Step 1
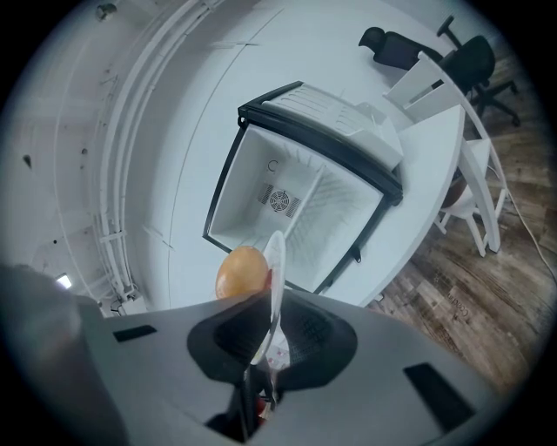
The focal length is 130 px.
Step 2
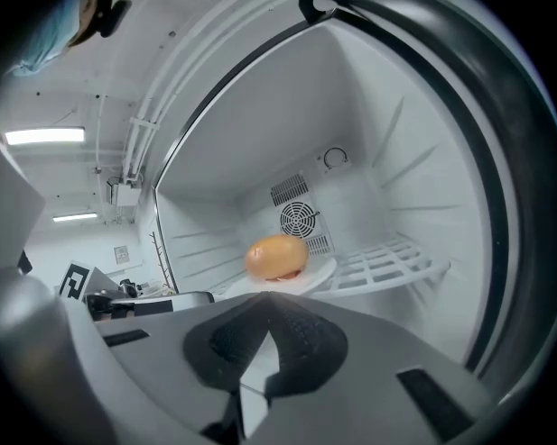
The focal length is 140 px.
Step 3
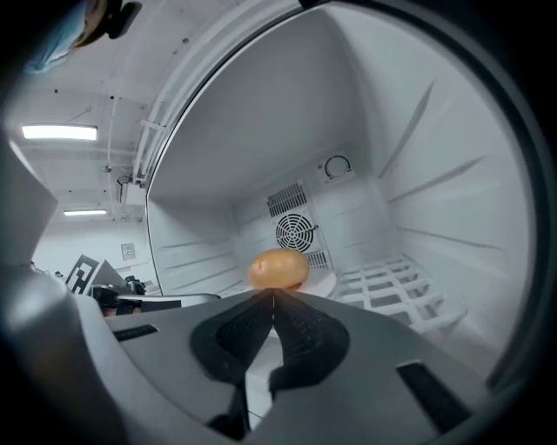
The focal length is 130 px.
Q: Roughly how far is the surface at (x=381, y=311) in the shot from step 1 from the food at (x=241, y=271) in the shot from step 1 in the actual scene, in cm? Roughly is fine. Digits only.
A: 118
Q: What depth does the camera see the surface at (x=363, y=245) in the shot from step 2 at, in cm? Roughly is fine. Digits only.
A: 24
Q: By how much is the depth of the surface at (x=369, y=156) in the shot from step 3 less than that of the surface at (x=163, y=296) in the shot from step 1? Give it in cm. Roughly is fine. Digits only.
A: 168
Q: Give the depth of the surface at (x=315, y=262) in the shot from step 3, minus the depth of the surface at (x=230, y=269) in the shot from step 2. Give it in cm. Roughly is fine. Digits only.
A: -6
